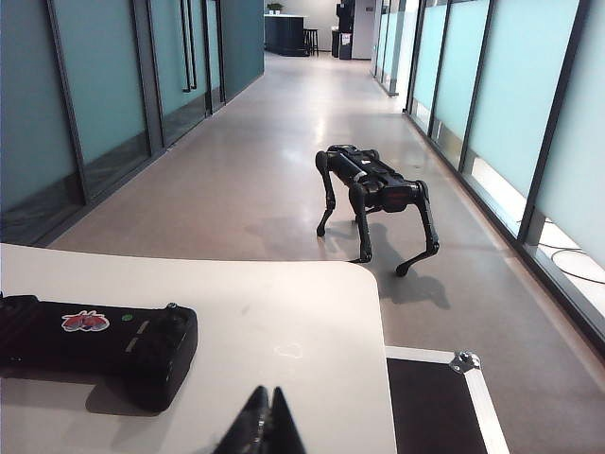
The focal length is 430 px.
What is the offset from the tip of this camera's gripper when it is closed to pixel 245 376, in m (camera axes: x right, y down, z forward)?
(-0.051, 0.106, 0.313)

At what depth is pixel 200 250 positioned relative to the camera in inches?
80.45

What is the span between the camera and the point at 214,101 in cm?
475.8

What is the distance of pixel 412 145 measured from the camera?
392.7 centimetres

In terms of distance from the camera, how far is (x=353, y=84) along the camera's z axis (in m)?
6.379

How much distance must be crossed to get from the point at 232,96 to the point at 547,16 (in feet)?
13.219

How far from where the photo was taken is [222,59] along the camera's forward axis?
16.125 feet

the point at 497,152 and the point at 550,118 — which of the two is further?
the point at 497,152

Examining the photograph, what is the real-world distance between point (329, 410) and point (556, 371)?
1.328 metres

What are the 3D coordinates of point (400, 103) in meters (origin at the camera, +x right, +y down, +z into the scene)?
(1.201, -1.587, 5.604)

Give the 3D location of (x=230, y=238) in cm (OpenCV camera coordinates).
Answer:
(-39.1, 6.6, 215.5)

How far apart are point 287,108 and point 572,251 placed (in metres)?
3.777

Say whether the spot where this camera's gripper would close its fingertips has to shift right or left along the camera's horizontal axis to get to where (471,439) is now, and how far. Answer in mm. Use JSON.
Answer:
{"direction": "right", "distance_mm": 227}

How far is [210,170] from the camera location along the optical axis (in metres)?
3.104

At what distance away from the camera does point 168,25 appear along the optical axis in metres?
3.393

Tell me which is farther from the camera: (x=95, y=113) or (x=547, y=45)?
(x=95, y=113)

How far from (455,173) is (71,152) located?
2478mm

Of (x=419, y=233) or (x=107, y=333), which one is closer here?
(x=107, y=333)

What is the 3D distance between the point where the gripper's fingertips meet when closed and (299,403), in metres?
0.311

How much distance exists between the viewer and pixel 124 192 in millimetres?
2671

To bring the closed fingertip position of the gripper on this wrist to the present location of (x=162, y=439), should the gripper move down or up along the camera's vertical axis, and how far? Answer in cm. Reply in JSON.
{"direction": "down", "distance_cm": 13.4}

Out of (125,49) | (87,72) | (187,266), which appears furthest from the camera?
(125,49)

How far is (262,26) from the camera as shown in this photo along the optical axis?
21.661ft

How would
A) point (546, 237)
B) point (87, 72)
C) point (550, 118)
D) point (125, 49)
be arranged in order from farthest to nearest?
point (125, 49) → point (87, 72) → point (546, 237) → point (550, 118)

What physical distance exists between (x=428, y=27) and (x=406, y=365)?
4156mm

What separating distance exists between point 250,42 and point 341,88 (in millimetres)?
1433

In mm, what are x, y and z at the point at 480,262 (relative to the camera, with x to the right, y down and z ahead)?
(815, 174, 2036)
